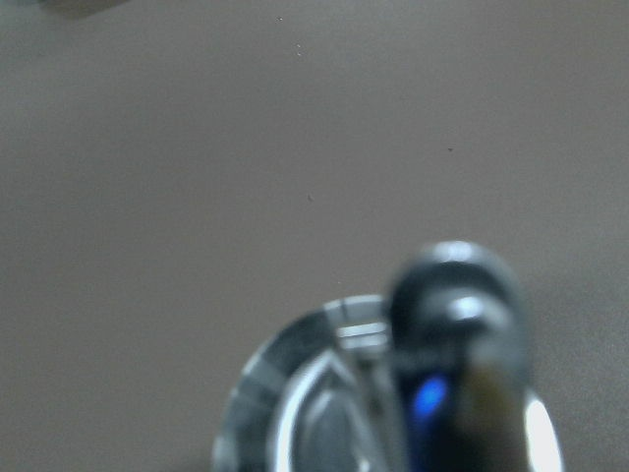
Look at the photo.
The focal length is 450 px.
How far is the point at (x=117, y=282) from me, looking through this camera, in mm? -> Roughly 271 millimeters.
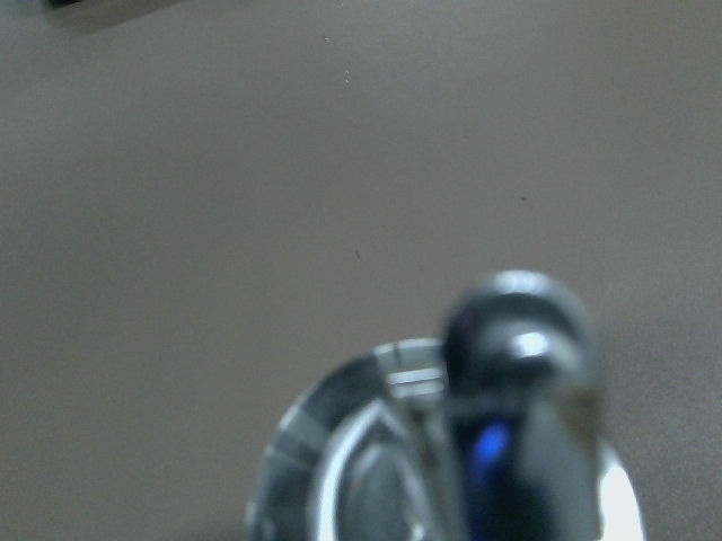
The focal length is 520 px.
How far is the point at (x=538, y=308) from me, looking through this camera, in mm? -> Roughly 252 millimeters.
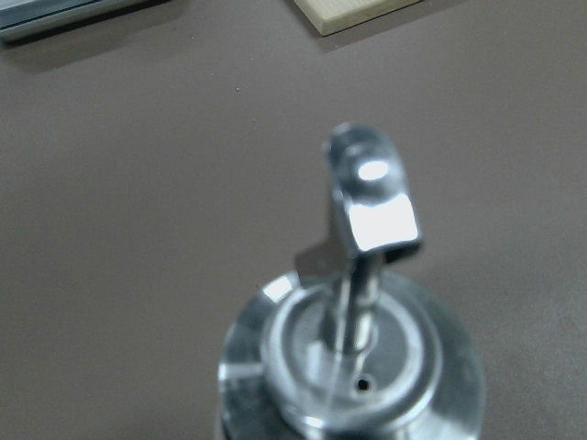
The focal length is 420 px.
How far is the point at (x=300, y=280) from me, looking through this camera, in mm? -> Roughly 179 millimeters.
